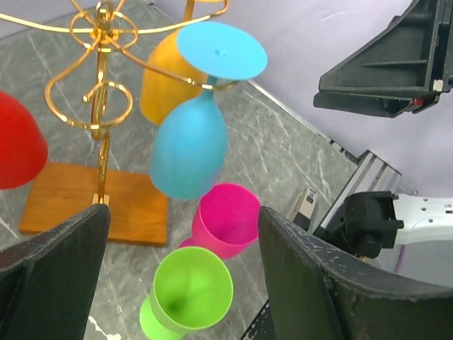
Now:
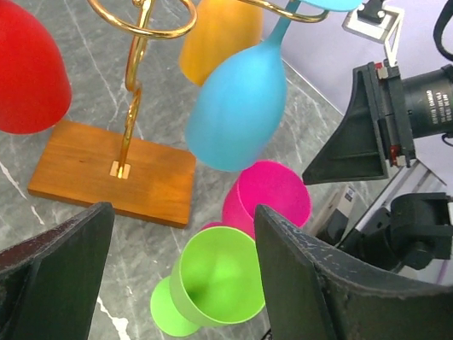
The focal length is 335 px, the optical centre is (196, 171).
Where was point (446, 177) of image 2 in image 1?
[400, 168]
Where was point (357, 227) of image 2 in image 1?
[322, 225]
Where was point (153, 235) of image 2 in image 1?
[136, 256]
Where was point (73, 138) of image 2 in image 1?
[55, 178]
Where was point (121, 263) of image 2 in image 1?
[110, 285]
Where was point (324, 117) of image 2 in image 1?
[285, 126]
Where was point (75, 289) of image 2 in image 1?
on the gripper
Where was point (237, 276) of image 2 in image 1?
[209, 286]
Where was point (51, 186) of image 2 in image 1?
[40, 224]
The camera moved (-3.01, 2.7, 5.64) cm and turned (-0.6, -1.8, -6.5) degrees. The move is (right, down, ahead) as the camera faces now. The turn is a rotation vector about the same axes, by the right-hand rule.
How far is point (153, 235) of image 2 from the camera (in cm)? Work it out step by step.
In image 1: (136, 256)
Lens distortion: small
Without the rotation = (136, 256) rotated by (0.6, 1.8, 6.5) degrees = (138, 245)
Disparity in x = 138 - 153 = -15 px
Pixels from centre = 138 - 196 = -58 px
Depth = (focal length * move right - pixels from centre * move ahead) / disparity = (335 * (-3.01) - (-58) * 5.64) / (-15) = (-1008.35 - (-327.12)) / (-15) = -681.23 / (-15) = 45.4 cm
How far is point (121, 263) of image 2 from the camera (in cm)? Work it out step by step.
In image 1: (110, 285)
Lens distortion: small
Without the rotation = (110, 285) rotated by (0.6, 1.8, 6.5) degrees = (109, 270)
Disparity in x = 109 - 121 = -12 px
Pixels from centre = 109 - 196 = -87 px
Depth = (focal length * move right - pixels from centre * move ahead) / disparity = (335 * (-3.01) - (-87) * 5.64) / (-12) = (-1008.35 - (-490.68)) / (-12) = -517.67 / (-12) = 43.1 cm
